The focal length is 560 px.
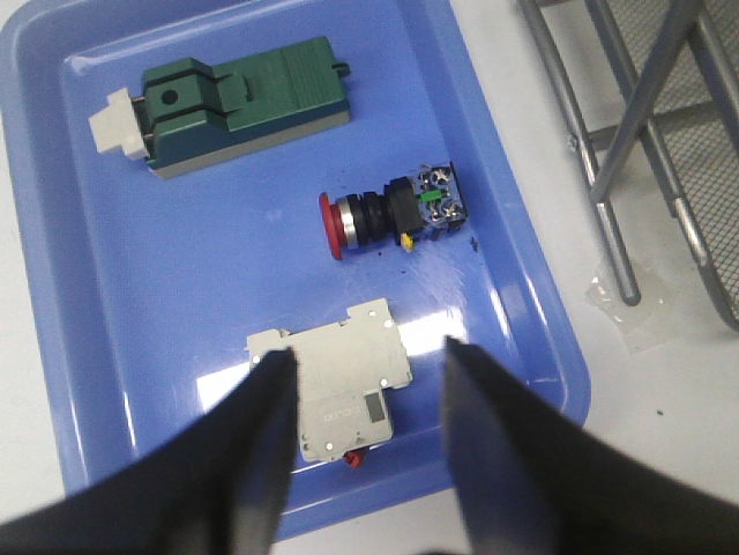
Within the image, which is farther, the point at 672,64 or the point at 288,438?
the point at 672,64

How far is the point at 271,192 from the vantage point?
1.111ft

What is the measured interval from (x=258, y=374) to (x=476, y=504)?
0.045m

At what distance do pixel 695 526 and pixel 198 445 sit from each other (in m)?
0.062

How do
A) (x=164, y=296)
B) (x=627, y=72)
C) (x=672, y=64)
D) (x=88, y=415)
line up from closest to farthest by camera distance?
(x=672, y=64) → (x=627, y=72) → (x=88, y=415) → (x=164, y=296)

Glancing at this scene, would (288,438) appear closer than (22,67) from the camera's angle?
Yes

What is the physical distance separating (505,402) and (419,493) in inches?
8.08

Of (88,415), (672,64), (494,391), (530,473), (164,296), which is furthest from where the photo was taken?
(164,296)

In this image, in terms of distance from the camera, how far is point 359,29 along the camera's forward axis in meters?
0.358

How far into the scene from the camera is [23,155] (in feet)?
1.064

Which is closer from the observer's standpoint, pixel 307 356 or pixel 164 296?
pixel 307 356

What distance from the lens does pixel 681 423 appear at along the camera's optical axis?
11.90 inches

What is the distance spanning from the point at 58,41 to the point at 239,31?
11.1cm

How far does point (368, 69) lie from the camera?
35.2 centimetres

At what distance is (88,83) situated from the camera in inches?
14.22

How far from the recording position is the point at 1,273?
1.124 ft

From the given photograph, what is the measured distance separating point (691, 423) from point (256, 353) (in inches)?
9.07

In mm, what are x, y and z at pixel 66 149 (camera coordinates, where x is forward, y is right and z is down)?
(347, -185, -62)

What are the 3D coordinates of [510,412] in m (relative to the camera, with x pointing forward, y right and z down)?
(0.090, 0.022, 0.025)

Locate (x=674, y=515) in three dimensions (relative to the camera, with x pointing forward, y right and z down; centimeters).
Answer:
(6.3, 3.3, 2.9)

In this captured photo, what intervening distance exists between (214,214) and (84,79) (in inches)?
4.95

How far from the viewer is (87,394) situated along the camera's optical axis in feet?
0.986

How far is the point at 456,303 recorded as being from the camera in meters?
0.319
